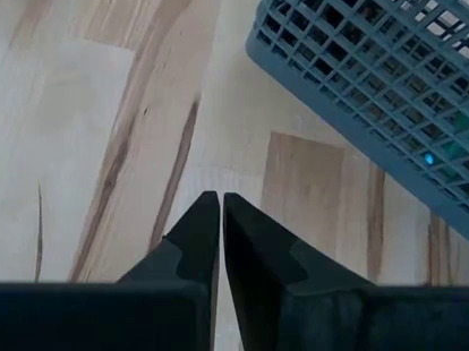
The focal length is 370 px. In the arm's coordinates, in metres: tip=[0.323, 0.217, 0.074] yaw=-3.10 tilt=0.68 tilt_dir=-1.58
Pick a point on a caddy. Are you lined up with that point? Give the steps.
Caddy: pixel (417, 68)
Where the gripper would land, going straight down: (201, 233)
Gap right in the image ~ 0.084 m
Gap up in the image ~ 0.060 m
Image right, in the arm's axes = (cos(yaw), sin(yaw)) = (cos(-3.10), sin(-3.10)) = (-0.999, -0.042)
Image up, in the arm's axes = (-sin(yaw), cos(yaw)) = (0.042, -0.999)
Move = gap right * image right + gap up * image up = 0.084 * (-0.999, -0.042) + 0.060 * (0.042, -0.999) = (-0.081, -0.063) m
New position = tip + move = (0.323, 0.217) + (-0.081, -0.063) = (0.242, 0.154) m
Length of the move = sqrt((-0.081)**2 + (-0.063)**2) = 0.103 m
Lined up (within 0.02 m)? 0.103 >= 0.02, so no
